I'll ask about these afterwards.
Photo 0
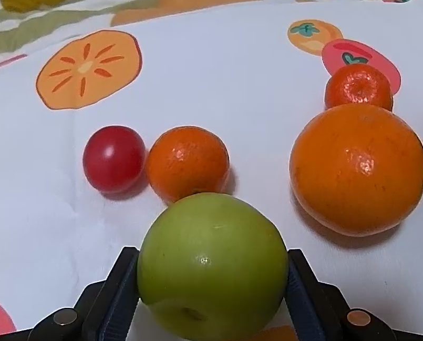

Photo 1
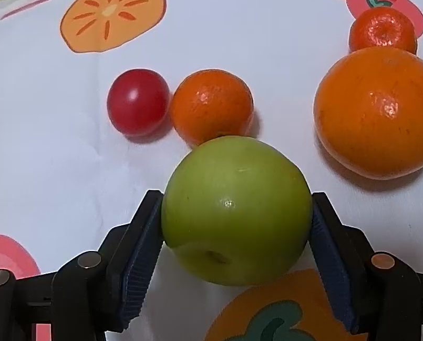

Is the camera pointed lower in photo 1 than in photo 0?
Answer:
yes
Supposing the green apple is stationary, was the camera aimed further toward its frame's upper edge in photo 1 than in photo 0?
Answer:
no
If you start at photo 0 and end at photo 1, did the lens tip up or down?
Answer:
down
